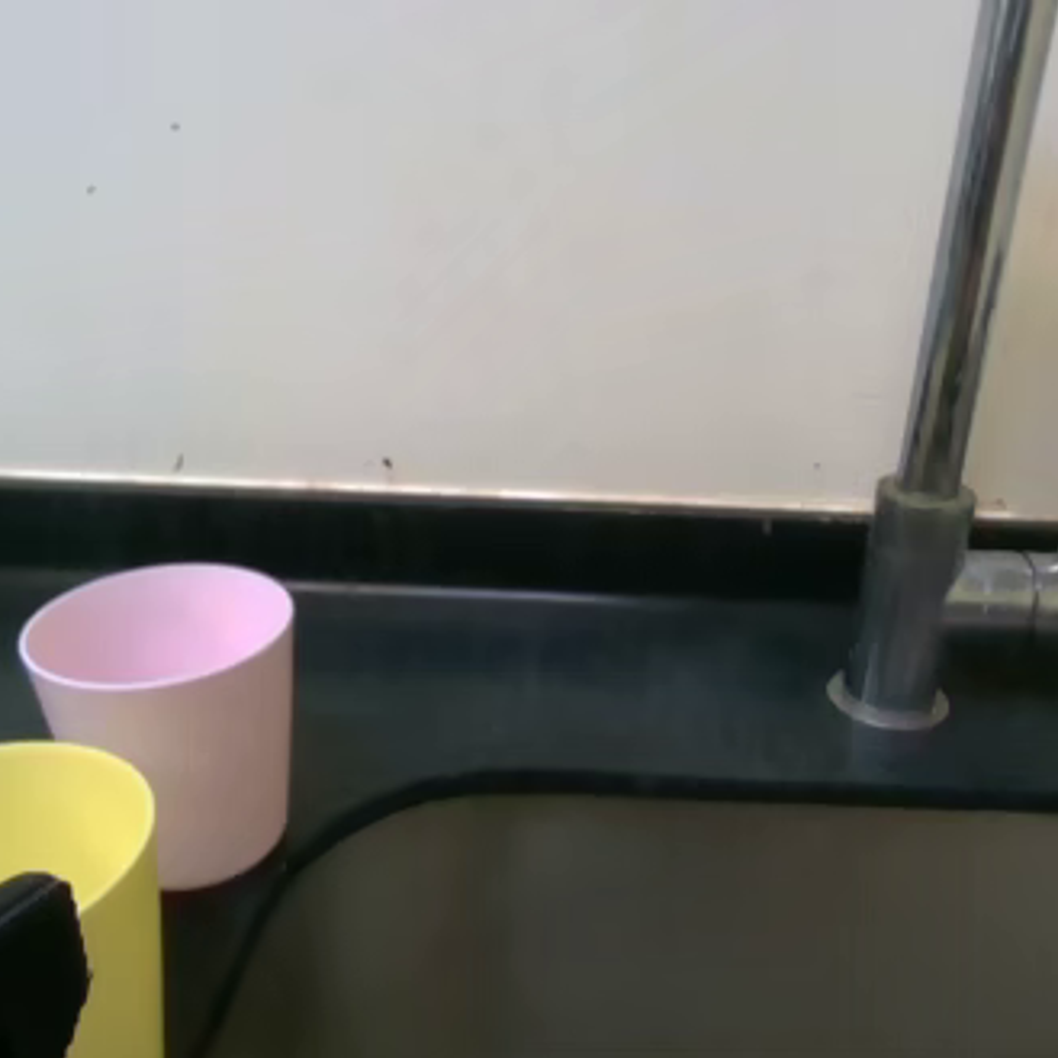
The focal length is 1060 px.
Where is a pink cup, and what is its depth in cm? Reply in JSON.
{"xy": [155, 647], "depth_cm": 33.6}
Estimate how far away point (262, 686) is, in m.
0.309
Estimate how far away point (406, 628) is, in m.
0.477
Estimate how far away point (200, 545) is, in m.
0.501
